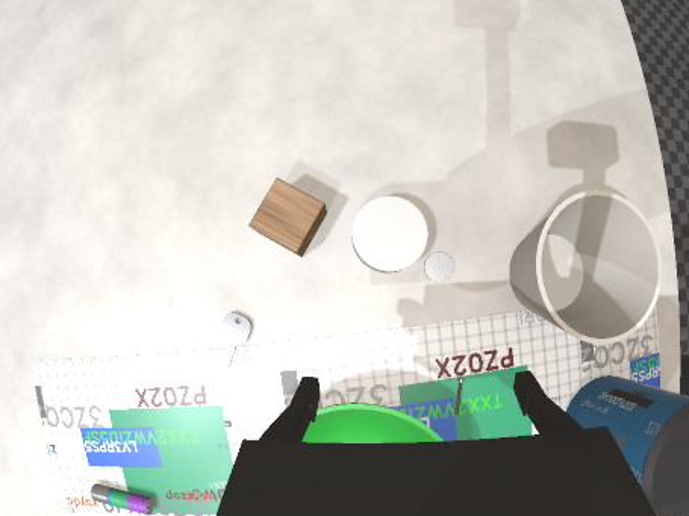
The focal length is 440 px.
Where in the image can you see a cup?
[589, 268]

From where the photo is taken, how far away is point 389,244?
274 mm

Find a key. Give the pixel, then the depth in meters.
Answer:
[233,336], 0.286 meters

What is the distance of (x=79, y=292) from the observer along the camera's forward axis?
294 millimetres

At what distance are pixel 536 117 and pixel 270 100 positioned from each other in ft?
0.653

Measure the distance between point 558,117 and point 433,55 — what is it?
107 millimetres

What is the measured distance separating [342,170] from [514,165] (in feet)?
0.404

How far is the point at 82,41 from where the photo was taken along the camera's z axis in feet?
1.024

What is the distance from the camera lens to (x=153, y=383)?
0.287 m

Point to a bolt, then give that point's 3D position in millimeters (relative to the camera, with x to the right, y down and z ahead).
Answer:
[459, 392], at (77, 91, 281)

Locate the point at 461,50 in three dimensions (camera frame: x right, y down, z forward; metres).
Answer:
(0.086, -0.161, 0.306)

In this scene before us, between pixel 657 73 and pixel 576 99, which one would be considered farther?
pixel 657 73

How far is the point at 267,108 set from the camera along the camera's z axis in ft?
0.995

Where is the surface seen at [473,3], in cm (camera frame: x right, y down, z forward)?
(10.0, -21.1, 31.0)

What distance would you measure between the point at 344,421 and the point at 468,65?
0.271 m

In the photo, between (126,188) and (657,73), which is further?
(657,73)

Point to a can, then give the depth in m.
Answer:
(660, 439), 0.175 m

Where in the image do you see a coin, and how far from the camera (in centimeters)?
(438, 267), 29.1 centimeters

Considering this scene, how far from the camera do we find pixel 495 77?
304 millimetres

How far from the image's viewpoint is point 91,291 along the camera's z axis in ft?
0.964

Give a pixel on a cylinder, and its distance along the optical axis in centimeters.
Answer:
(389, 233), 27.5 centimeters

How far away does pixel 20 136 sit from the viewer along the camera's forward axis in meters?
0.306
